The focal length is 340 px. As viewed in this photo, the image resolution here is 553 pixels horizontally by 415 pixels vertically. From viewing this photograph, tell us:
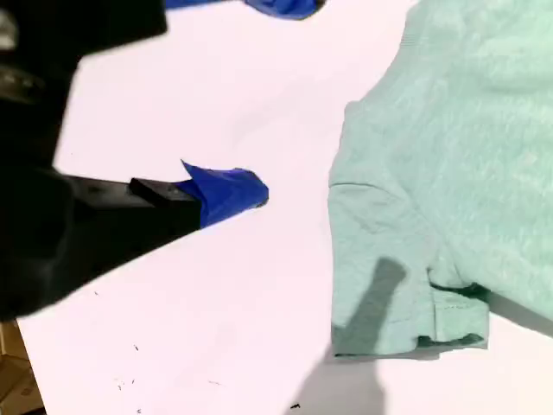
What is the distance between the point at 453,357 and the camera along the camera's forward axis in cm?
11.4
